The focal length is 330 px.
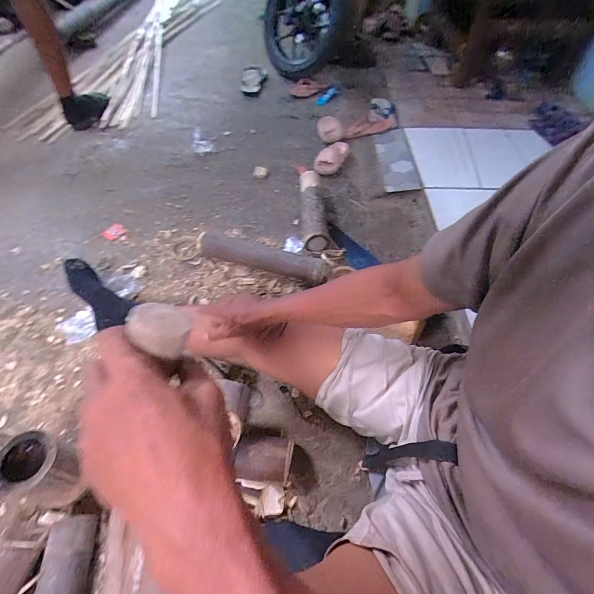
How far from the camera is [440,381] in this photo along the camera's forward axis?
47.5 cm

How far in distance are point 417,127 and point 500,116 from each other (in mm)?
364

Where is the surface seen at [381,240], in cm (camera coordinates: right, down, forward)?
(26.0, -17.3, 101.2)

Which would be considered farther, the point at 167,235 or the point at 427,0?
the point at 427,0

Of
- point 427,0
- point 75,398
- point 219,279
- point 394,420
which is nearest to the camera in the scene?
point 394,420

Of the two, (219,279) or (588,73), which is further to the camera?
(588,73)

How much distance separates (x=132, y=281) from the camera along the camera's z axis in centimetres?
90.3

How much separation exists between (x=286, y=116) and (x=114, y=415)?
4.760 ft

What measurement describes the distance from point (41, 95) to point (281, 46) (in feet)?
3.449

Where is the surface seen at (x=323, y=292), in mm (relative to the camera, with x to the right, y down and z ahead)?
(41, -7, 508)

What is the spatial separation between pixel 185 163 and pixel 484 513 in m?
1.298

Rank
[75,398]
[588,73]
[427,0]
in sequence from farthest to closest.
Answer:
[427,0] > [588,73] > [75,398]

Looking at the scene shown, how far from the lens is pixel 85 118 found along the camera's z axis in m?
1.358

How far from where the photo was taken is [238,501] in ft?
0.593

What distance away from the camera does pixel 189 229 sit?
3.387ft

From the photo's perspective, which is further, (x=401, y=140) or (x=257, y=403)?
(x=401, y=140)

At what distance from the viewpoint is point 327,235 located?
988mm

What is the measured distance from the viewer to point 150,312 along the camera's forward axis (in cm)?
23.7

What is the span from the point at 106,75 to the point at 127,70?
0.315 feet

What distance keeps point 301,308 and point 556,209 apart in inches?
13.65

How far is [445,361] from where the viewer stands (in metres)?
0.520

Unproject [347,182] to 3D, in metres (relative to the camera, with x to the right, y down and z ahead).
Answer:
(0.176, -0.397, 1.144)

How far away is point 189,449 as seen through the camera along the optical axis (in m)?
0.186
